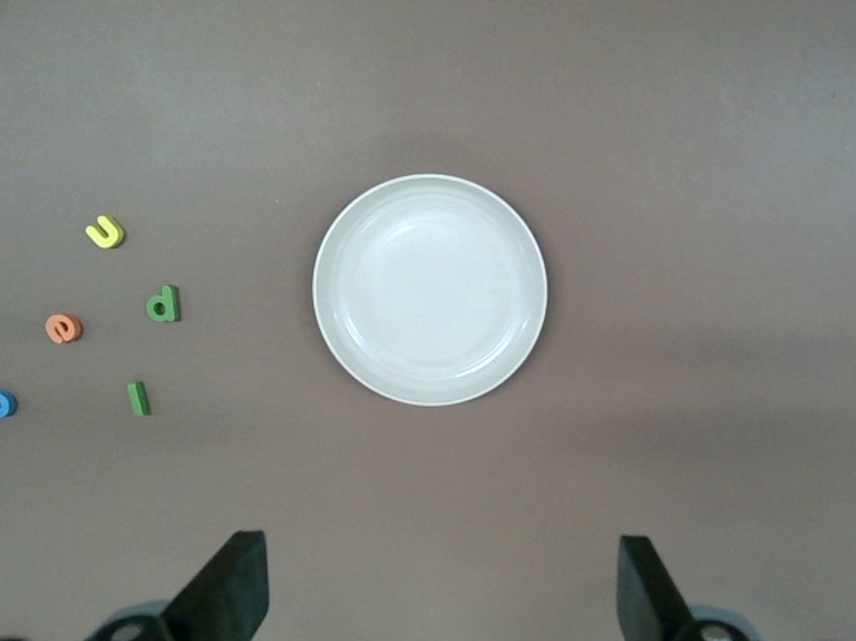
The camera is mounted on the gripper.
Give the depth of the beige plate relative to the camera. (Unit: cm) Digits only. 52.8
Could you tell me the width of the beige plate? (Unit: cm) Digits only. 20.1
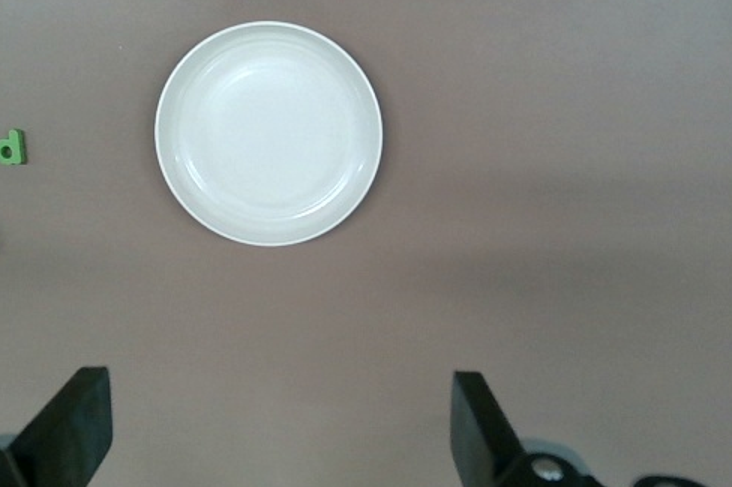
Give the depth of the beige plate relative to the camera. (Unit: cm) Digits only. 52.9
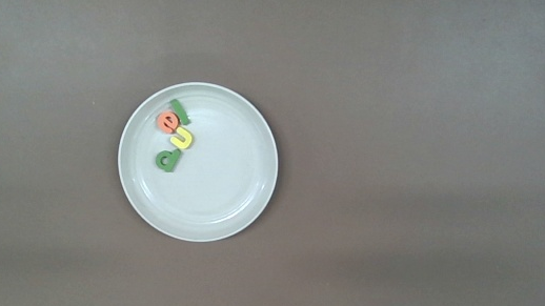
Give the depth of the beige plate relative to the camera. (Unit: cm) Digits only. 53.2
